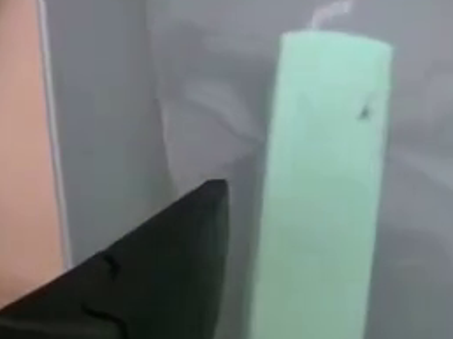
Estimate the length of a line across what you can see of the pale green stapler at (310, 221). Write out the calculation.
Physical span ≈ 2.8 cm
Edges: (261, 216), (374, 229)
Apparent span = √((374 - 261)² + (229 - 216)²) = 114 px
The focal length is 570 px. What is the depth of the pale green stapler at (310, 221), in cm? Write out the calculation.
Depth = focal length × physical span / apparent span = 570 × 2.8 / 114 = 14.0 cm
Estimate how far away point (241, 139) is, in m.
0.193
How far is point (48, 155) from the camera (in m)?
0.192
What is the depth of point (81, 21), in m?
0.145
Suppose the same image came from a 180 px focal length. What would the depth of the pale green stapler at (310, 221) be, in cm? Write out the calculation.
Depth = focal length × physical span / apparent span = 180 × 2.8 / 114 = 4.4 cm
